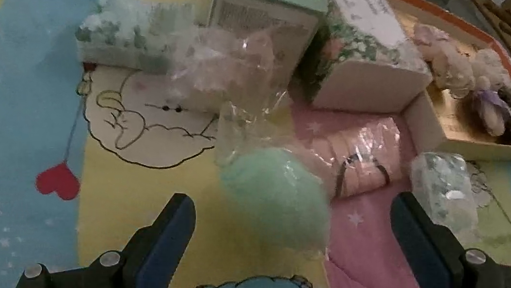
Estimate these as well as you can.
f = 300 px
The physical width of the pale green soft ball comes out to 4 centimetres.
Comparing how far the pale green soft ball and the floral box seen at [361, 62] are from the camera, the farther is the floral box.
The straight-line distance between the floral box seen at [361, 62] and the pale green soft ball seen at [269, 187] is 9 centimetres.
